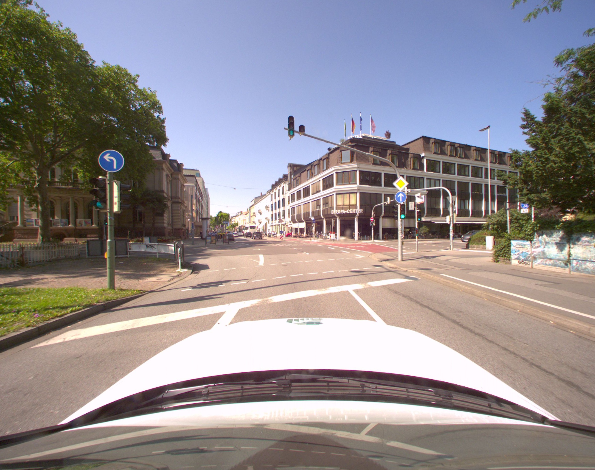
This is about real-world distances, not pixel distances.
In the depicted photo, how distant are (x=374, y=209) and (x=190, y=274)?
3056 cm

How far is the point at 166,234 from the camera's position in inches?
1372

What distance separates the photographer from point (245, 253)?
15.6m

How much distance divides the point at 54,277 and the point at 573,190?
16.6 m

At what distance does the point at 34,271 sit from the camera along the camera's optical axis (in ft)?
27.4

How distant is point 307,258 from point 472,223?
4872 centimetres

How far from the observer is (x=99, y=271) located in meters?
8.48

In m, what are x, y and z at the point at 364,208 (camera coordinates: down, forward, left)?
(-3.84, 33.85, -9.49)

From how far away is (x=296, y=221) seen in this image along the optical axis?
2194 inches

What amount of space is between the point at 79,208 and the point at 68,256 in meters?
23.2

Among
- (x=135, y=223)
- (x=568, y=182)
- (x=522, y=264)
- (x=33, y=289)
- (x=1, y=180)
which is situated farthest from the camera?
(x=135, y=223)

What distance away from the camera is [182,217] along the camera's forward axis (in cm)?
4219

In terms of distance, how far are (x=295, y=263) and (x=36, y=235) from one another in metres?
33.0

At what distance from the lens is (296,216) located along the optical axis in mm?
51682

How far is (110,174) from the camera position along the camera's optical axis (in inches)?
239

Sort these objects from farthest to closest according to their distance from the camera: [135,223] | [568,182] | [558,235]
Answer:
[135,223] → [558,235] → [568,182]

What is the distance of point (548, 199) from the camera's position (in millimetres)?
8469

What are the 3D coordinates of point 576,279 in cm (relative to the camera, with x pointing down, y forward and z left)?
(129, 633, -780)

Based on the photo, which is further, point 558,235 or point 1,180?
point 1,180

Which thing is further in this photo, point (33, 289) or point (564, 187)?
point (564, 187)

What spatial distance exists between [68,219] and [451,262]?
136 feet

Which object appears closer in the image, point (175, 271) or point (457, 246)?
point (175, 271)

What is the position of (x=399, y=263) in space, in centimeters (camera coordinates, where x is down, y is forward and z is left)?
(143, 1099, -482)
